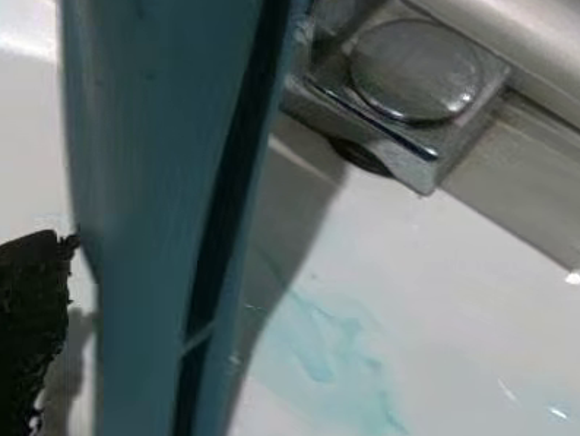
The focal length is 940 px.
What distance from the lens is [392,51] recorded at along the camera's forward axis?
14.9 cm

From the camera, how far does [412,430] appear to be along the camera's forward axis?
13.7 centimetres

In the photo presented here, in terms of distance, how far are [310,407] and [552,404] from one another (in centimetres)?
3.7

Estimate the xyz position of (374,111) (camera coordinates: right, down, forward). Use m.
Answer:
(0.014, -0.017, 0.157)

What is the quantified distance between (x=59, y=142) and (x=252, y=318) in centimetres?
4.6

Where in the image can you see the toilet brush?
[177, 231]

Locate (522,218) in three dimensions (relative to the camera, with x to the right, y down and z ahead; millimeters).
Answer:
(38, 0, 152)

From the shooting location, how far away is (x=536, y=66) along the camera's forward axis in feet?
0.417

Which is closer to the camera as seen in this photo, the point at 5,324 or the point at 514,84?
the point at 5,324

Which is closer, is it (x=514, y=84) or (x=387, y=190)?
(x=514, y=84)

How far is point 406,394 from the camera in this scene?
140 millimetres

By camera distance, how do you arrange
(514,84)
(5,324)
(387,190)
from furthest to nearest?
1. (387,190)
2. (514,84)
3. (5,324)

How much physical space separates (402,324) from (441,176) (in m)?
0.027

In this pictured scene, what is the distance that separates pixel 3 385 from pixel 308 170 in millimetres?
72

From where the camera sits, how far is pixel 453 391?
140 millimetres

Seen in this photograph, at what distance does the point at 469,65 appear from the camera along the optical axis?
0.457 feet

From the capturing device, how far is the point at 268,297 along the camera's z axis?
0.486 ft

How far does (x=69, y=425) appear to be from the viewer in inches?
5.51
